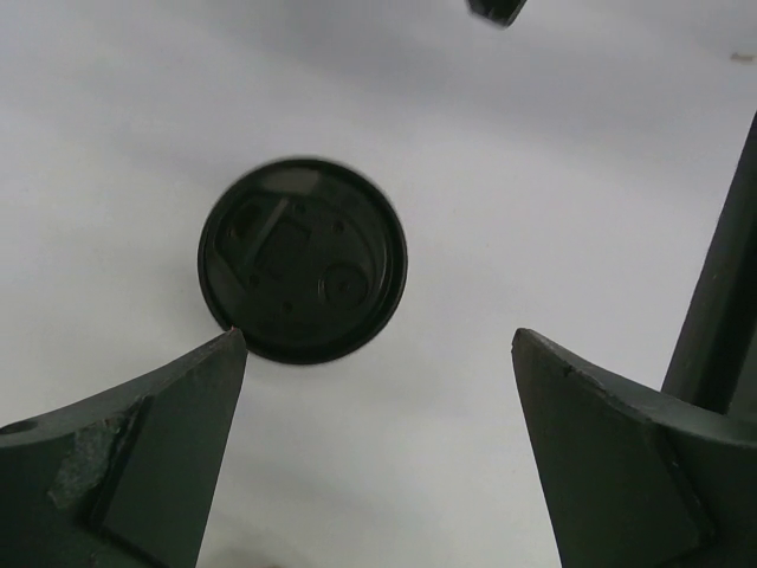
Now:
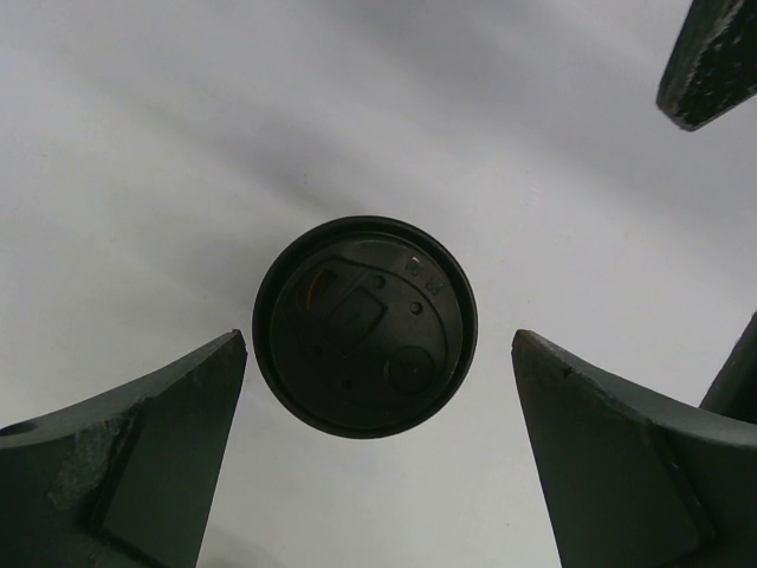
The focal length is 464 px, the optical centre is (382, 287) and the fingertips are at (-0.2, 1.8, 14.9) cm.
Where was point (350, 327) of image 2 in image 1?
[280, 254]
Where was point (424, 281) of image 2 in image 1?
[340, 199]
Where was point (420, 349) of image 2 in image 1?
[348, 266]
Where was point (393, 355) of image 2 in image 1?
[324, 274]
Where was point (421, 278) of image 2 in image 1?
[337, 198]
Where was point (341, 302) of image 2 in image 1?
[268, 233]
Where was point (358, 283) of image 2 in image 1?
[281, 213]
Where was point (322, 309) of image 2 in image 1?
[252, 243]
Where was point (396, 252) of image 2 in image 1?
[311, 178]
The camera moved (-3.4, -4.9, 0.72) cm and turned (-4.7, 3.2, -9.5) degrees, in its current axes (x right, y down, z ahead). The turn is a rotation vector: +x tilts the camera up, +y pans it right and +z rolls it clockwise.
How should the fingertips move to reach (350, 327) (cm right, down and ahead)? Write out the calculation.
Same point in image 1: (280, 254)
Lens distortion: small
Without the rotation = (280, 254) rotated by (4.7, -3.2, 9.5) degrees = (262, 196)
Parallax in y = 196 - 327 = -131 px
Pixels from centre = 196 - 287 = -91 px
Depth = (focal length * move down - pixels from centre * move ahead) / parallax = (464 * (-4.9) - (-91) * 0.72) / (-131) = (-2273.6 - (-65.52)) / (-131) = -2208.08 / (-131) = 16.9 cm
Right of the camera = (x - centre x) * depth / focal length = (350 - 382) * 16.9 / 464 = -1.2 cm
Down from the camera = (y - centre y) * depth / focal length = (327 - 287) * 16.9 / 464 = 1.5 cm
Offset = (right, down, depth) - fingertips = (-1.2, 1.5, 16.9) - (-0.2, 1.8, 14.9) = (-1.0, -0.3, 2.0) cm
Between the fingers? maybe
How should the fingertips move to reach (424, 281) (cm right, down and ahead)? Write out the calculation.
Same point in image 1: (340, 199)
Lens distortion: small
Without the rotation = (340, 199) rotated by (4.7, -3.2, 9.5) degrees = (331, 150)
Parallax in y = 150 - 281 = -131 px
Pixels from centre = 150 - 287 = -137 px
Depth = (focal length * move down - pixels from centre * move ahead) / parallax = (464 * (-4.9) - (-137) * 0.72) / (-131) = (-2273.6 - (-98.64)) / (-131) = -2174.96 / (-131) = 16.6 cm
Right of the camera = (x - centre x) * depth / focal length = (424 - 382) * 16.6 / 464 = 1.5 cm
Down from the camera = (y - centre y) * depth / focal length = (281 - 287) * 16.6 / 464 = -0.2 cm
Offset = (right, down, depth) - fingertips = (1.5, -0.2, 16.6) - (-0.2, 1.8, 14.9) = (1.7, -2.0, 1.7) cm
Between the fingers? no
